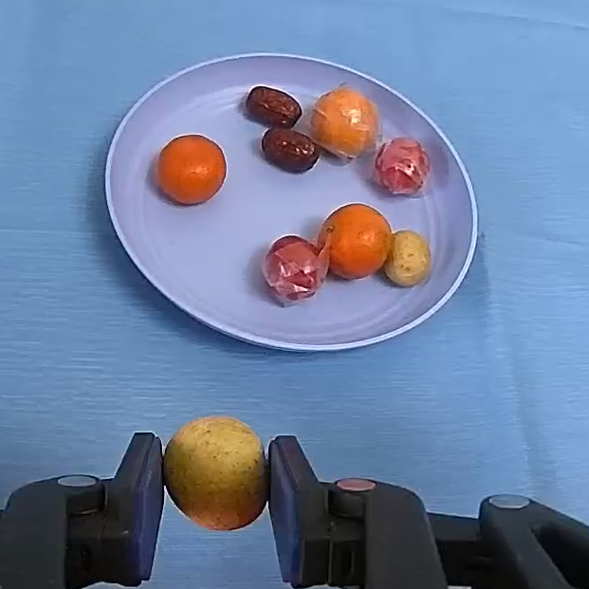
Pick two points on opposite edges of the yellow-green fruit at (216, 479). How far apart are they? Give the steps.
Physical size ~ 2.3 cm
Edges: (216, 416), (216, 530)
Size in the image = 530 - 416 = 114 px
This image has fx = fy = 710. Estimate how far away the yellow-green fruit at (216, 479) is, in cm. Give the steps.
Depth = focal length * physical size / size in the image = 710 * 2.3 / 114 = 14.3 cm
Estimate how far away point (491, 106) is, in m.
0.438
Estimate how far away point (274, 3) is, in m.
0.477
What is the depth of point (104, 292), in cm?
34.2
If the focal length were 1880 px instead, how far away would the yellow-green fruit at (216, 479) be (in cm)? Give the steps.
Depth = focal length * physical size / size in the image = 1880 * 2.3 / 114 = 37.9 cm
